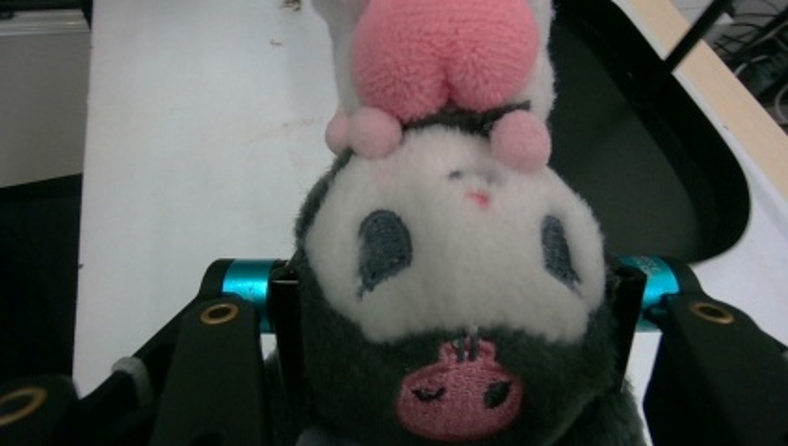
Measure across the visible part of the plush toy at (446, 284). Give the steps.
Actual size ≈ 5.7 cm
Edges: (300, 284), (608, 284)
Size in the image = 608 - 300 = 308 px
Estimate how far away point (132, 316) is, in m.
0.24
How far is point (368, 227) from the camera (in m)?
0.07
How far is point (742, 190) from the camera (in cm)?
28.1
